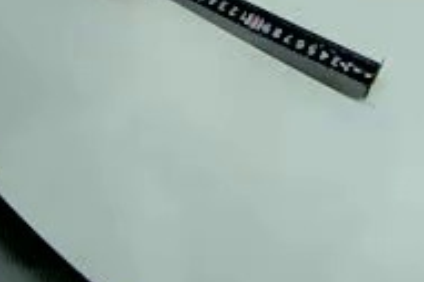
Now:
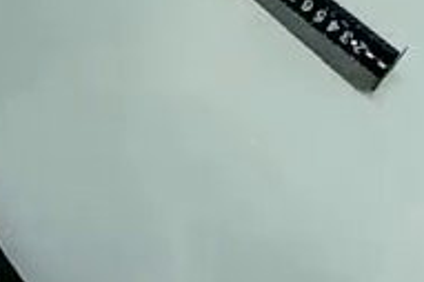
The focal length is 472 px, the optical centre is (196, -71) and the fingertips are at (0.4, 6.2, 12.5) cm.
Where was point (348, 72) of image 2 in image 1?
[343, 88]
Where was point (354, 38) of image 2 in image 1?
[342, 61]
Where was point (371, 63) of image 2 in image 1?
[360, 76]
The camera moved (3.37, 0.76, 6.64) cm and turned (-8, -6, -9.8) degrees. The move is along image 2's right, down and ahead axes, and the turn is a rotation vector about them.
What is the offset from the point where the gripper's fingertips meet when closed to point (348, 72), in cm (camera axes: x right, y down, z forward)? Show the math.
Same point in image 1: (343, 88)
Lens distortion: too large to triangulate
Estimated depth ≈ 24.0 cm
Right of the camera ≈ 8.3 cm
Down from the camera ≈ 7.8 cm
From the fingertips = (right, down, depth) - fingertips = (8.3, 7.8, 24.0) - (0.4, 6.2, 12.5) = (7.9, 1.6, 11.5) cm
Would closing now pinch that exact spot? no
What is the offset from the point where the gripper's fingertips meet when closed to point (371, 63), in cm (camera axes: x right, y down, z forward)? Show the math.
Same point in image 1: (360, 76)
Lens distortion: too large to triangulate
Estimated depth ≈ 23.3 cm
Right of the camera ≈ 9.3 cm
Down from the camera ≈ 7.1 cm
From the fingertips = (right, down, depth) - fingertips = (9.3, 7.1, 23.3) - (0.4, 6.2, 12.5) = (8.9, 0.9, 10.8) cm
Would closing now pinch that exact spot? no
